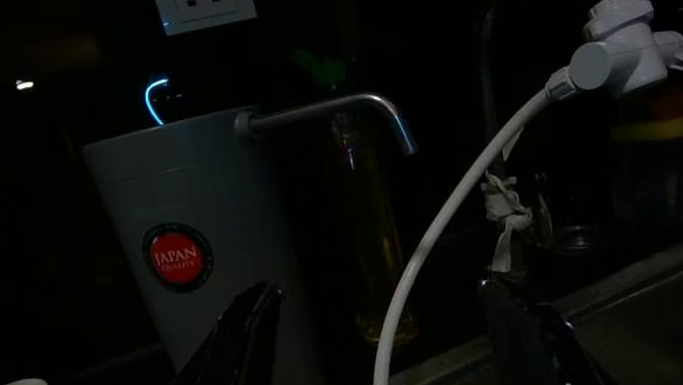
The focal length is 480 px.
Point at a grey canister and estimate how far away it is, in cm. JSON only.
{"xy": [187, 188], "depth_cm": 28.9}
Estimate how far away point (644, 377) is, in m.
0.505
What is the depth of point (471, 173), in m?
0.377
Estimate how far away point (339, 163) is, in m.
0.403
